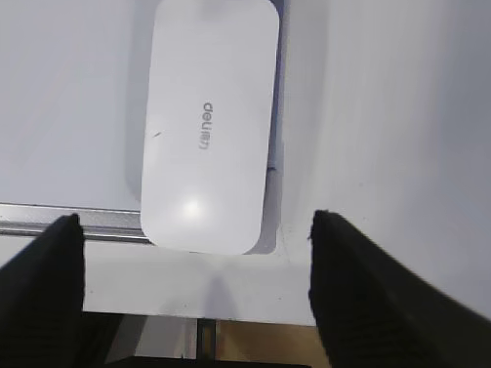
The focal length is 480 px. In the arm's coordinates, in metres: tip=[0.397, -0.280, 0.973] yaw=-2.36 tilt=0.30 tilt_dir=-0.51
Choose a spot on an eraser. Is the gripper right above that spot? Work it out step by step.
Eraser: at (207, 111)
Where the gripper would land: (209, 162)
Error right in the image ≈ -0.002 m
Error up in the image ≈ 0.025 m
Image right, in the arm's axes = (cos(yaw), sin(yaw)) = (cos(-2.36), sin(-2.36)) = (-0.710, -0.704)
Image up, in the arm's axes = (-sin(yaw), cos(yaw)) = (0.704, -0.710)
Move = error right × image right + error up × image up = -0.002 × (-0.710, -0.704) + 0.025 × (0.704, -0.710) = (0.019, -0.016) m
New position = tip + move = (0.397, -0.280) + (0.019, -0.016) = (0.416, -0.296) m
Length of the move = √(0.019² + (-0.016)²) = 0.025 m
Lined up (within 0.02 m)? 0.025 ≥ 0.02, so no
